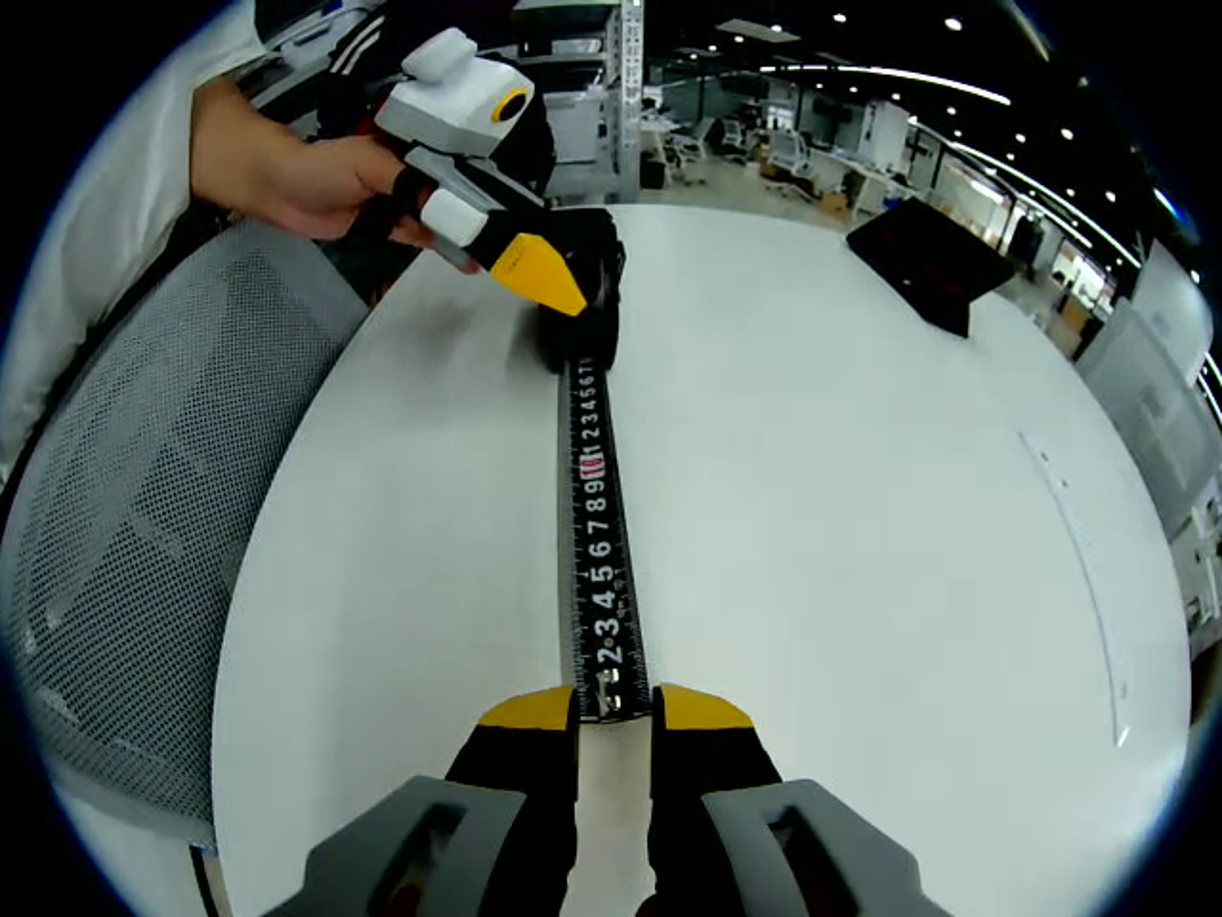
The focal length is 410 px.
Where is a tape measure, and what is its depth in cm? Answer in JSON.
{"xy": [608, 648], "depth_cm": 12.3}
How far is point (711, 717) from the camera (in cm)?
8.3
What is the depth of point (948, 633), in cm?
14.0
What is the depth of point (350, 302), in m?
0.288
